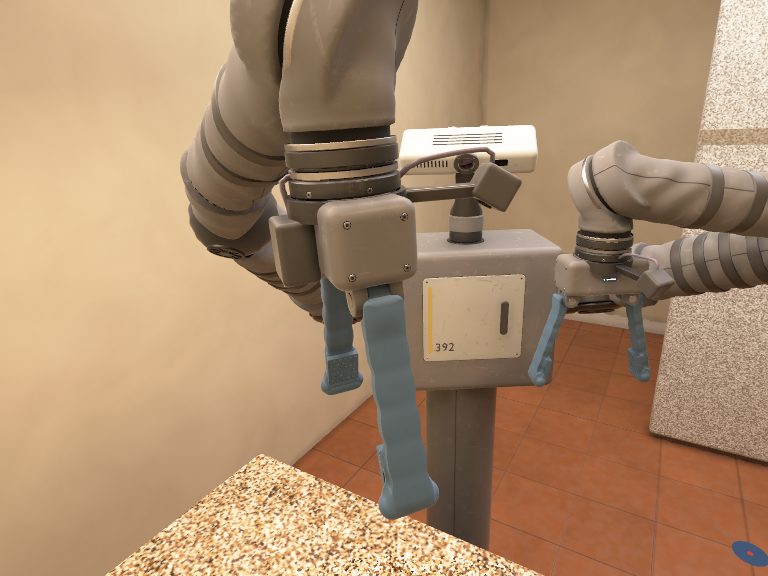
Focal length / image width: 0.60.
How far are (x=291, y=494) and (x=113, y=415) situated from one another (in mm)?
923

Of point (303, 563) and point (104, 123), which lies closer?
point (303, 563)

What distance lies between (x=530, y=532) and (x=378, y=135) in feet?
6.471

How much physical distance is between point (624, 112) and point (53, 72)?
326.5 cm

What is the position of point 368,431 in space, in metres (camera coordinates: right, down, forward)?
(-0.082, 0.758, 2.475)

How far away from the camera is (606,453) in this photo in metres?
2.245

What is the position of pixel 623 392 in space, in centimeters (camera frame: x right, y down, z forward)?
(140.2, 61.2, 274.4)

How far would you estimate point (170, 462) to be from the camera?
1648mm

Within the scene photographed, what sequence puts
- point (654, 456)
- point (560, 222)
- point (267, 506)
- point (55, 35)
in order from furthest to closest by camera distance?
point (560, 222) > point (654, 456) > point (55, 35) > point (267, 506)

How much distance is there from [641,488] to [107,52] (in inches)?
99.03

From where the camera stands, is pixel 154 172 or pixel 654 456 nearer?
pixel 154 172

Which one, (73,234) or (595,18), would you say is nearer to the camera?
(73,234)

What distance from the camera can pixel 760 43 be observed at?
5.642ft

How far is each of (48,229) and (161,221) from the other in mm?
323

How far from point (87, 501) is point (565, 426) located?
2.120 metres

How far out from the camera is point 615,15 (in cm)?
307.4

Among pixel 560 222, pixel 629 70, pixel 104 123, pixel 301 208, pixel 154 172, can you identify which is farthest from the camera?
pixel 560 222

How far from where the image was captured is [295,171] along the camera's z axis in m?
0.251

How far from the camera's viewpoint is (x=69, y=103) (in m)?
1.225

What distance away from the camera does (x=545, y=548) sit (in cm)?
175.4

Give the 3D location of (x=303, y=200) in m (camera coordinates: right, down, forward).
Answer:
(-0.044, -0.047, 0.254)

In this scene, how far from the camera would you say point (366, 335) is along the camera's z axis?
0.245 m

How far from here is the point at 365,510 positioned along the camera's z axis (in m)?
0.774
